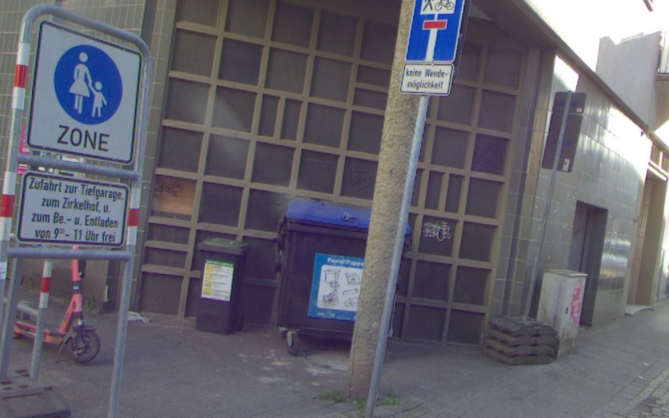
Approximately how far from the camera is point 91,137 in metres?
3.36

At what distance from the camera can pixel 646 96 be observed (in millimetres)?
11453

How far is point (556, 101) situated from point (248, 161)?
3.72m

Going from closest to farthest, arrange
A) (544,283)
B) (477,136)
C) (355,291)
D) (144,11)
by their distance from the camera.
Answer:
1. (355,291)
2. (144,11)
3. (477,136)
4. (544,283)

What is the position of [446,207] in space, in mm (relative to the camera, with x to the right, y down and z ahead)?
(1316, -19, 7677)

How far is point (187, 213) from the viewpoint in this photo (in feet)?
24.1

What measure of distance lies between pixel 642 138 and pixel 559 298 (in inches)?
225

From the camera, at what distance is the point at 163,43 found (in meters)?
7.06

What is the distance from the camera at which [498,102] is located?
7764 millimetres

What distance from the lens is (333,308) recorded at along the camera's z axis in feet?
20.8

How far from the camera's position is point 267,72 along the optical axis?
7308 millimetres

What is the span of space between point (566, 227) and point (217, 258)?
4.80 metres

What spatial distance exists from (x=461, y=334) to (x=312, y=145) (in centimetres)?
276

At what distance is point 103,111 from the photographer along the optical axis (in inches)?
133

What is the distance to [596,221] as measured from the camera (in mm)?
10894

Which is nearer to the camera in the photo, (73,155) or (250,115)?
(73,155)

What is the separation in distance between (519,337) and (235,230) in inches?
130

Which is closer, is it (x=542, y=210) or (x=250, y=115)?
(x=250, y=115)

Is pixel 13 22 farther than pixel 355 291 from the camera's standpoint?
Yes

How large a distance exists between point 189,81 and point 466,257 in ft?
12.1

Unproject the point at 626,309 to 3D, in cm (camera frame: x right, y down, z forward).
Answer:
(585, 193, 1299)

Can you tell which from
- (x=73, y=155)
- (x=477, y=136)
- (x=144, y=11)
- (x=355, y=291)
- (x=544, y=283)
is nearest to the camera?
(x=73, y=155)

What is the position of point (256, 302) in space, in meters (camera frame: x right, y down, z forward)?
(-0.85, 0.99, 7.37)
